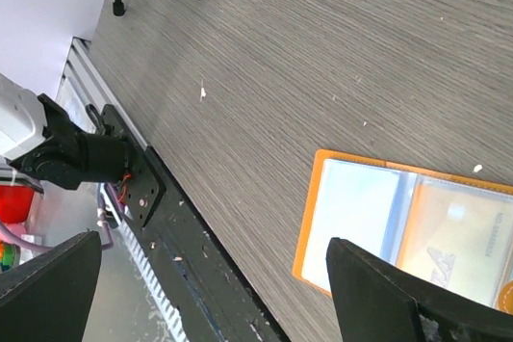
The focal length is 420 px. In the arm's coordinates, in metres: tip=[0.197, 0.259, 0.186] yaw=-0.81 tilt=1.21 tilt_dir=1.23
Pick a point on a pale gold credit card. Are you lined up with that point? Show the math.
Pale gold credit card: pixel (463, 224)
Going straight down, the gripper lands at: (419, 244)
Gap right in the picture ≈ 0.026 m
Gap up in the picture ≈ 0.011 m
Picture right, in the arm's axes = (cos(yaw), sin(yaw)) = (cos(-0.81), sin(-0.81)) = (0.689, -0.724)
Picture up, in the arm's axes = (-sin(yaw), cos(yaw)) = (0.724, 0.689)
Move = gap right × picture right + gap up × picture up = 0.026 × (0.689, -0.724) + 0.011 × (0.724, 0.689) = (0.026, -0.011) m
New position = tip + move = (0.197, 0.259) + (0.026, -0.011) = (0.223, 0.248) m
Length of the move = √(0.026² + (-0.011)²) = 0.028 m
Lined up (within 0.02 m)? 0.028 ≥ 0.02, so no
